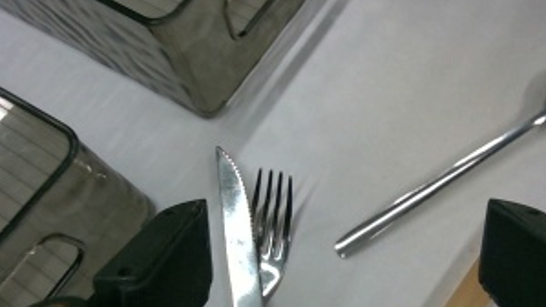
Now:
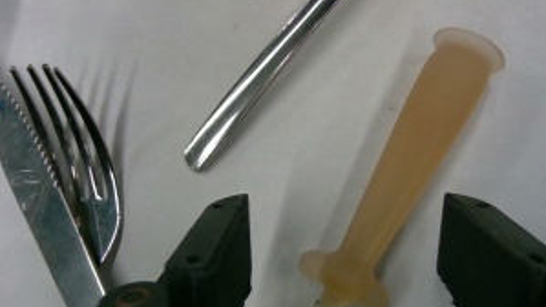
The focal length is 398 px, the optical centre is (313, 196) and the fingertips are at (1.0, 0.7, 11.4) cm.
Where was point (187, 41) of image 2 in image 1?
[353, 177]
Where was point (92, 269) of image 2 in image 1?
[259, 299]
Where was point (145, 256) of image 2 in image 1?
[291, 302]
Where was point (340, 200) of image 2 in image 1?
[429, 298]
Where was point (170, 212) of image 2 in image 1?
[316, 277]
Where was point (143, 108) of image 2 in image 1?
[315, 209]
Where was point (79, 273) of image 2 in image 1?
[250, 299]
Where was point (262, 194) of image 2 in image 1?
[379, 282]
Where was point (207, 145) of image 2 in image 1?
[350, 242]
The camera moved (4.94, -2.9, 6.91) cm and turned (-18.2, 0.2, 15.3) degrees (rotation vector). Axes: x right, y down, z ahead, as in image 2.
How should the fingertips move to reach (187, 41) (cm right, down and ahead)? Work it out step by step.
Same point in image 1: (353, 177)
Lens distortion: small
Corrected for the turn = (353, 177) rotated by (18.2, -0.2, -15.3) degrees = (330, 35)
Parallax in x = 330 - 187 = 143 px
Pixels from centre = 330 - 313 = 17 px
Depth = (focal length * move right - pixels from centre * move ahead) / parallax = (398 * 4.94 - 17 * 6.91) / 143 = (1966.12 - 117.47) / 143 = 1848.65 / 143 = 12.9 cm
Right of the camera = (x - centre x) * depth / focal length = (187 - 313) * 12.9 / 398 = -4.1 cm
Down from the camera = (y - centre y) * depth / focal length = (41 - 196) * 12.9 / 398 = -5.0 cm
Offset = (right, down, depth) - fingertips = (-4.1, -5.0, 12.9) - (1.0, 0.7, 11.4) = (-5.1, -5.7, 1.5) cm
Between the fingers? no
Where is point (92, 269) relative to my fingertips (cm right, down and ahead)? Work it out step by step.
Same point in image 1: (259, 299)
Lens distortion: small
Corrected for the turn = (259, 299) rotated by (18.2, -0.2, -15.3) degrees = (271, 182)
Parallax in x = 271 - 92 = 179 px
Pixels from centre = 271 - 313 = -42 px
Depth = (focal length * move right - pixels from centre * move ahead) / parallax = (398 * 4.94 - (-42) * 6.91) / 179 = (1966.12 - (-290.22)) / 179 = 2256.34 / 179 = 12.6 cm
Right of the camera = (x - centre x) * depth / focal length = (92 - 313) * 12.6 / 398 = -7.0 cm
Down from the camera = (y - centre y) * depth / focal length = (269 - 196) * 12.6 / 398 = 2.3 cm
Offset = (right, down, depth) - fingertips = (-7.0, 2.3, 12.6) - (1.0, 0.7, 11.4) = (-8.0, 1.6, 1.2) cm
Between the fingers? no
